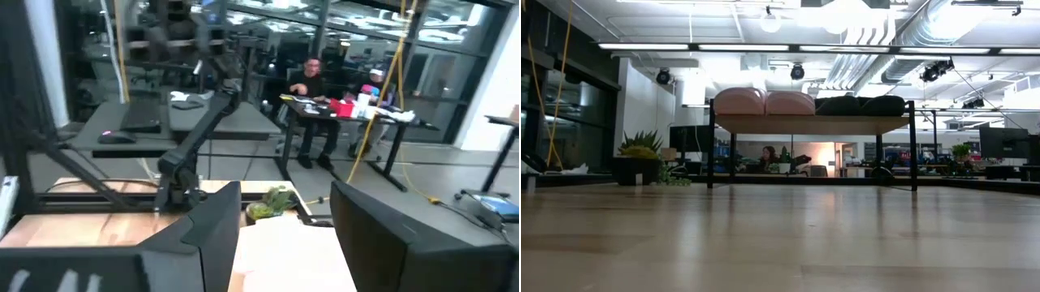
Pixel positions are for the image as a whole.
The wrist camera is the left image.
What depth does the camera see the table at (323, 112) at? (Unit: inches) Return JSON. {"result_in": 102.2}
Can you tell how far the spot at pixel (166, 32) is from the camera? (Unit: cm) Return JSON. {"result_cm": 48.6}
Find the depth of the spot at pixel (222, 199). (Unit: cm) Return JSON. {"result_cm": 8.4}
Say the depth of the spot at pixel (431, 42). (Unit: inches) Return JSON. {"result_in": 166.9}
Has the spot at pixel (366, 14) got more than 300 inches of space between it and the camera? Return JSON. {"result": false}
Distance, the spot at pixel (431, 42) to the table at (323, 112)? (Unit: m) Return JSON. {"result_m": 3.013}
